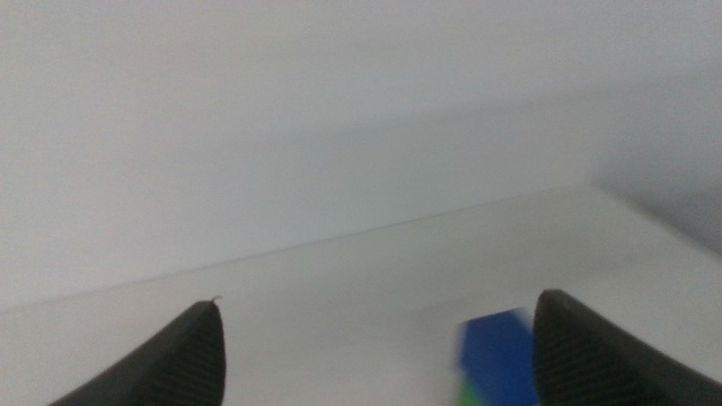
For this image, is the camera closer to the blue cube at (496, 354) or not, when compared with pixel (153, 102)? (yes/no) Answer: Yes.
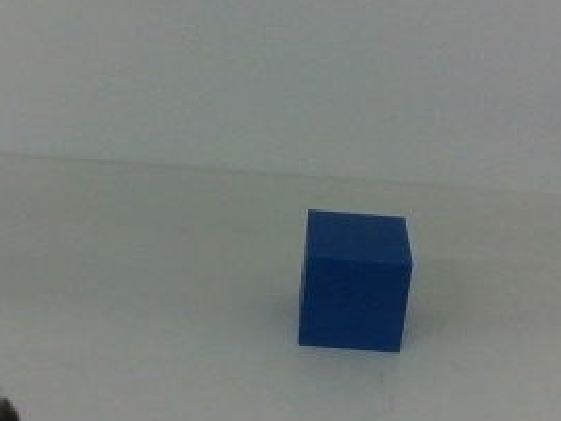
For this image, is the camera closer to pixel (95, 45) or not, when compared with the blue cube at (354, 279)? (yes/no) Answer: No.
